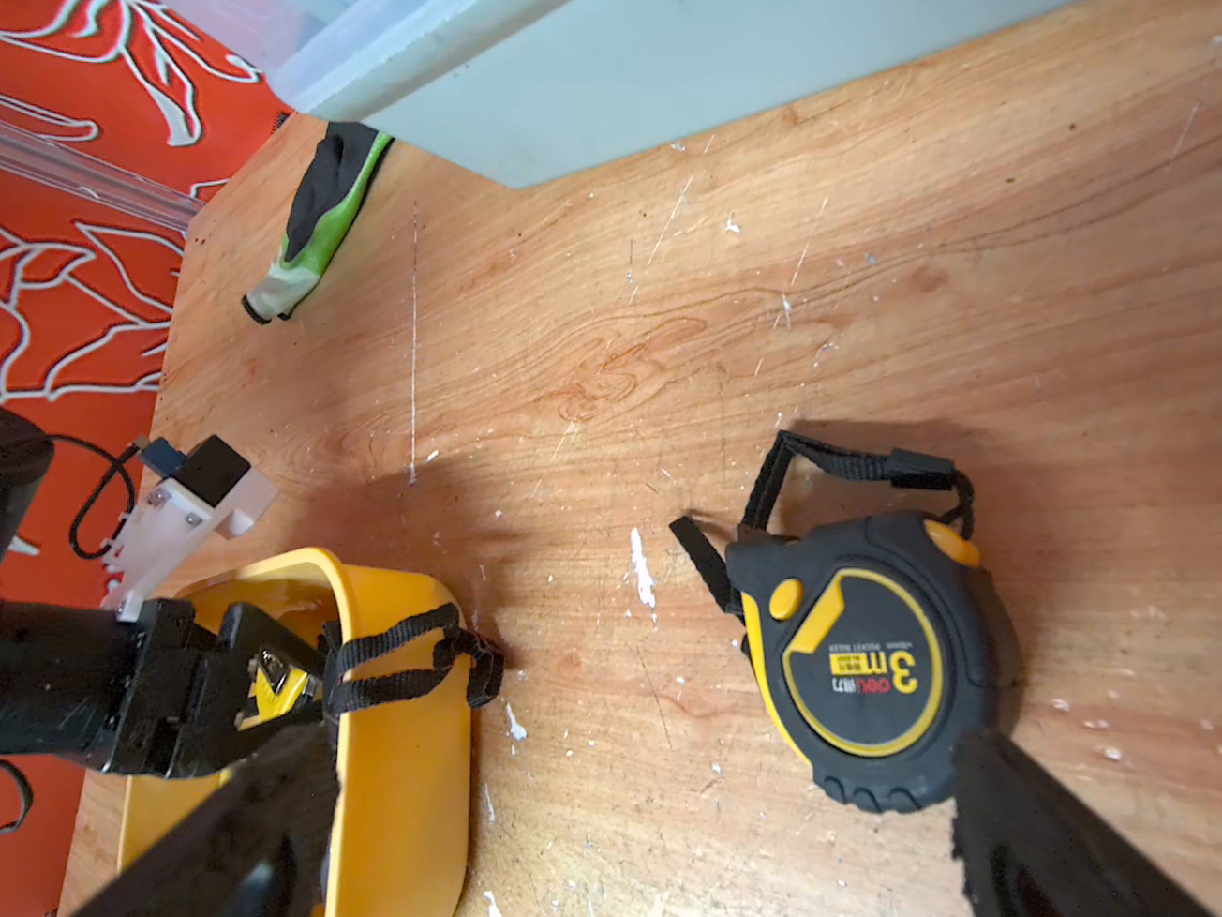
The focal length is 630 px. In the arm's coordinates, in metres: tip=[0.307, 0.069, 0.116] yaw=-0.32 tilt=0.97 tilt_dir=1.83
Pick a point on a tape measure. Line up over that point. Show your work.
Tape measure: pixel (880, 647)
Going straight down, the gripper lands at: (843, 715)
Error right in the picture ≈ 0.010 m
Error up in the picture ≈ 0.015 m
Picture right, in the arm's axes = (cos(yaw), sin(yaw)) = (cos(-0.32), sin(-0.32)) = (0.949, -0.315)
Picture up, in the arm's axes = (-sin(yaw), cos(yaw)) = (0.315, 0.949)
Move = error right · picture right + error up · picture up = 0.010 · (0.949, -0.315) + 0.015 · (0.315, 0.949) = (0.014, 0.011) m
Goal = tip + move = (0.307, 0.069) + (0.014, 0.011) = (0.321, 0.080) m
Distance to move = √(0.014² + 0.011²) = 0.018 m
Lined up already (within 0.02 m)? 0.018 < 0.02, so yes
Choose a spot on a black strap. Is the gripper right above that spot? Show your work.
Black strap: pixel (349, 694)
Going straight down, the gripper lands at: (843, 715)
Error right in the picture ≈ -0.170 m
Error up in the picture ≈ -0.005 m (measured parallel to the ground, though from here the point appears above the landing spot)
Picture right, in the arm's axes = (cos(yaw), sin(yaw)) = (cos(-0.32), sin(-0.32)) = (0.949, -0.315)
Picture up, in the arm's axes = (-sin(yaw), cos(yaw)) = (0.315, 0.949)
Move = error right · picture right + error up · picture up = -0.170 · (0.949, -0.315) + (-0.005) · (0.315, 0.949) = (-0.163, 0.049) m
Goal = tip + move = (0.307, 0.069) + (-0.163, 0.049) = (0.144, 0.118) m
Distance to move = √((-0.163)² + 0.049²) = 0.170 m
Lined up (within 0.02 m)? 0.170 ≥ 0.02, so no
